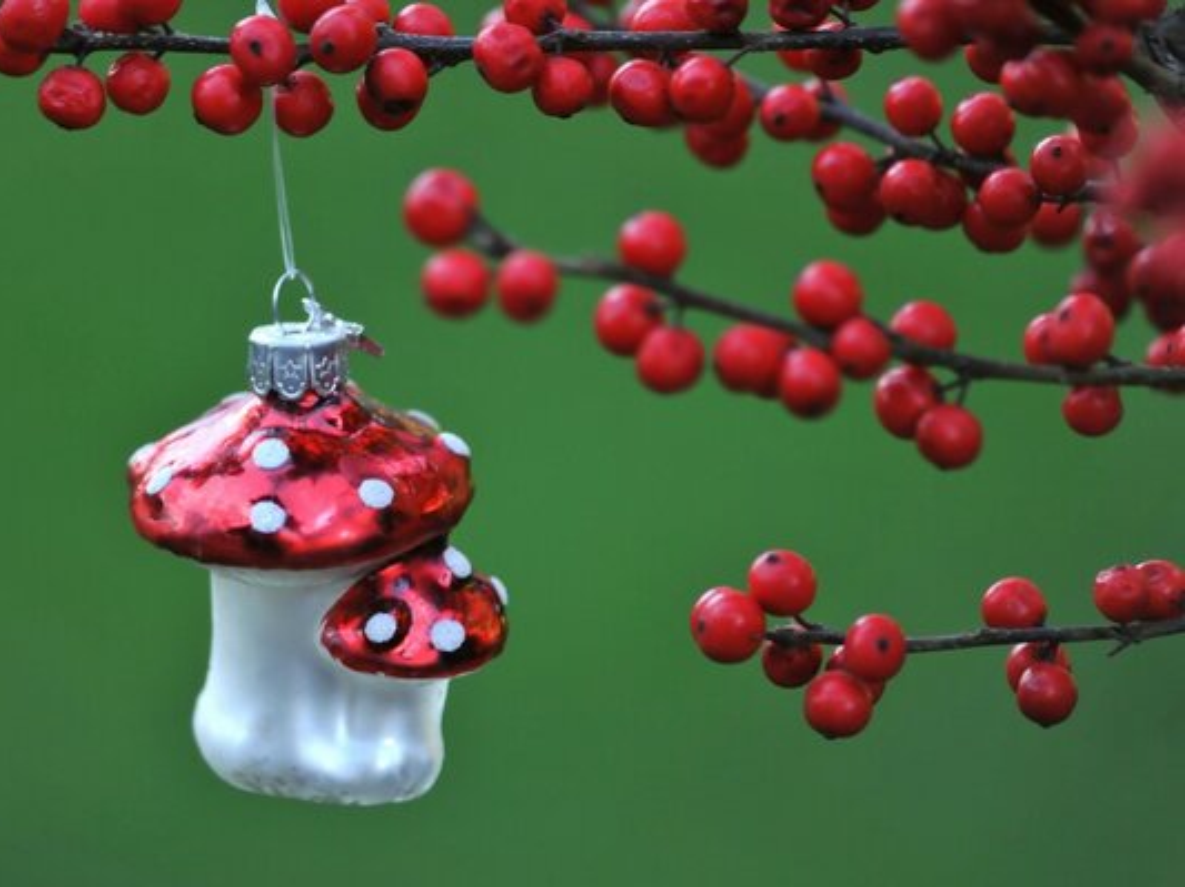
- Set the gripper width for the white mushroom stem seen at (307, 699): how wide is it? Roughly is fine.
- 4 centimeters.
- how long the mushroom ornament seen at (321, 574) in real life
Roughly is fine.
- 7 centimeters.
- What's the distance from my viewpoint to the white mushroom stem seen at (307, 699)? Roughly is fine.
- 53 centimeters.
